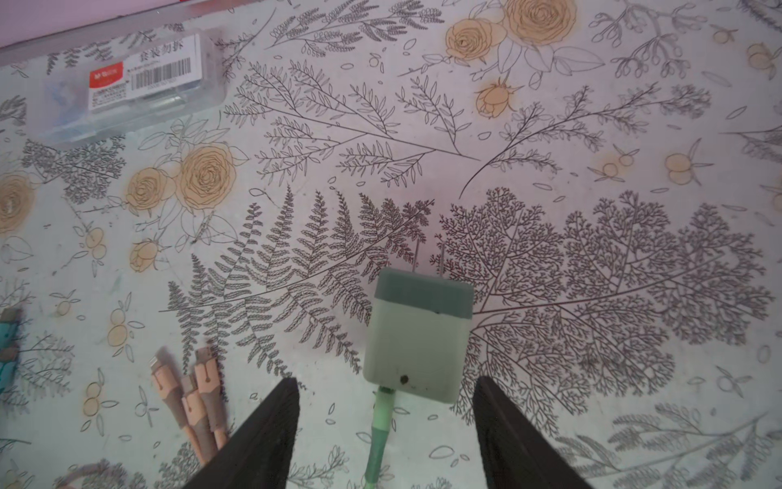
how far to strafe and how far to raise or lower to aim at the pale green plug at column 418, row 338
Use cm.
1.5 to the right / 0.2 up
Could you estimate how far the pale green plug at column 418, row 338 is from the camera? Use cm.
11.3
